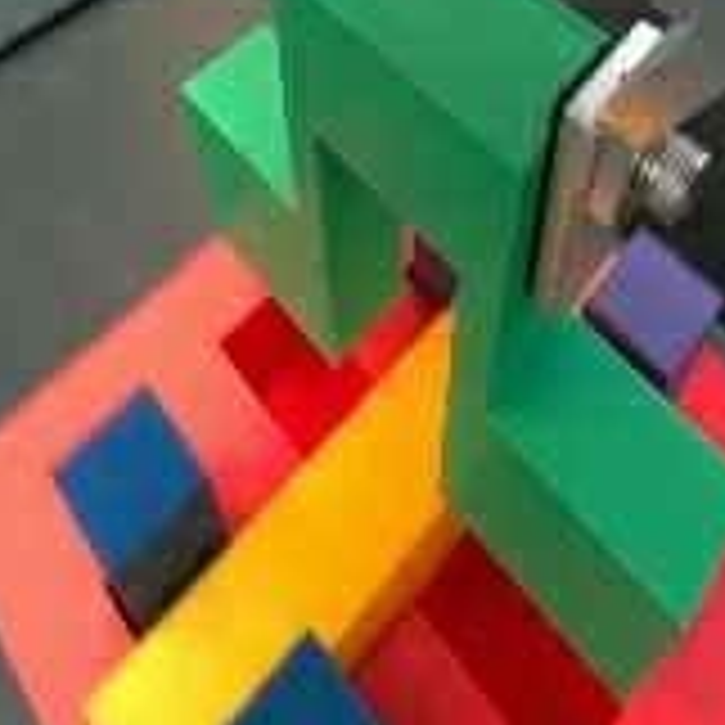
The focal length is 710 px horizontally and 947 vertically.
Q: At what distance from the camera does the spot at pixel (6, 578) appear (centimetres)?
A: 23.3 centimetres
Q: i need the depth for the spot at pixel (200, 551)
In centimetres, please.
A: 20.2 centimetres
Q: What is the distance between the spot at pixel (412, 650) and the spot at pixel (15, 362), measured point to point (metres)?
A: 0.217 metres
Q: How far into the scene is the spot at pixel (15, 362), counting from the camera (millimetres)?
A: 331 millimetres
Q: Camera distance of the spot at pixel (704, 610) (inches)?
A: 8.7 inches
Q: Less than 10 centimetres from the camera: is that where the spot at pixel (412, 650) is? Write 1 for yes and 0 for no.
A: 0
